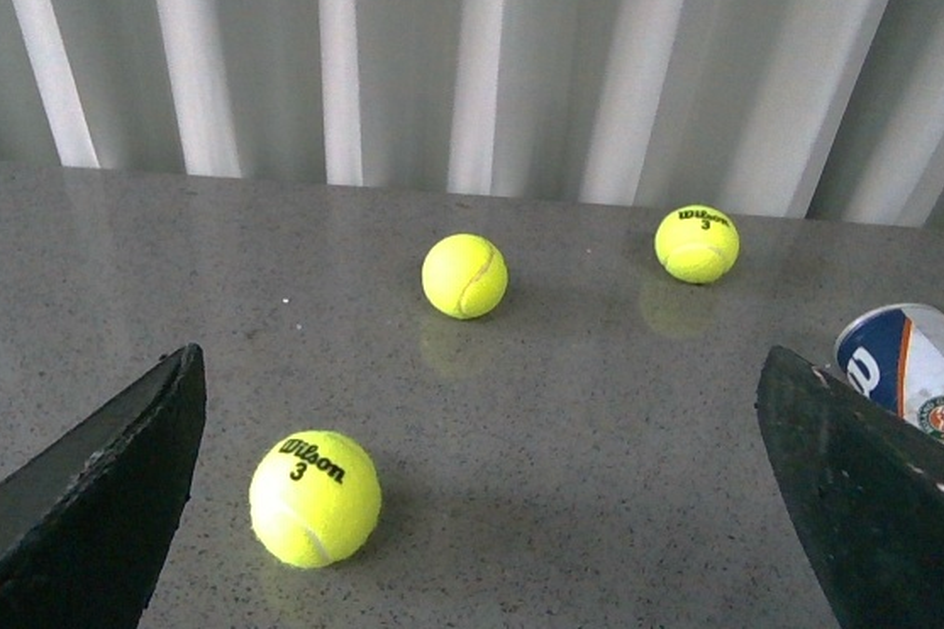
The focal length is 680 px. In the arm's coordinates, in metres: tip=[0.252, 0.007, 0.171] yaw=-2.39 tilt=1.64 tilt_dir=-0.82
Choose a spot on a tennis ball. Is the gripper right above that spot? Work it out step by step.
Tennis ball: at (314, 497)
Where the gripper would land: below the picture
Offset right in the picture ~ -0.053 m
Offset up in the picture ~ 0.156 m
Picture right, in the arm's axes = (cos(yaw), sin(yaw)) = (cos(-2.39), sin(-2.39)) = (-0.731, -0.683)
Picture up, in the arm's axes = (-sin(yaw), cos(yaw)) = (0.683, -0.731)
Move = offset right * picture right + offset up * picture up = -0.053 * (-0.731, -0.683) + 0.156 * (0.683, -0.731) = (0.145, -0.078) m
New position = tip + move = (0.252, 0.007) + (0.145, -0.078) = (0.397, -0.071) m
Distance to move = sqrt(0.145**2 + (-0.078)**2) = 0.165 m
Lined up (within 0.02 m)? 0.165 >= 0.02, so no
